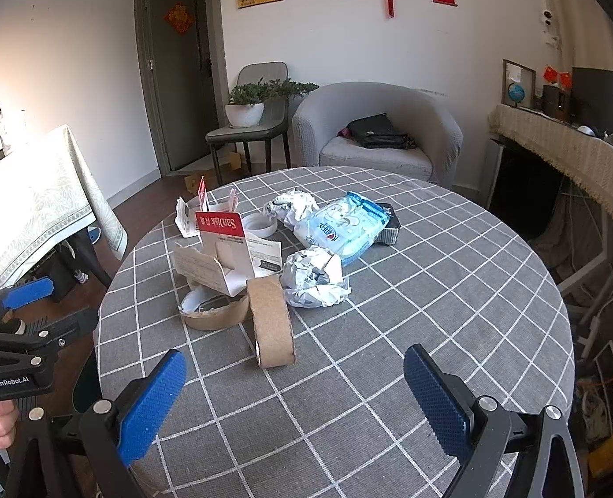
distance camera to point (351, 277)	227mm
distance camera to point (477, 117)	1260mm
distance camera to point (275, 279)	170mm
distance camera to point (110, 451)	37mm
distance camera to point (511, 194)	1166mm
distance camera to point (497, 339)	161mm
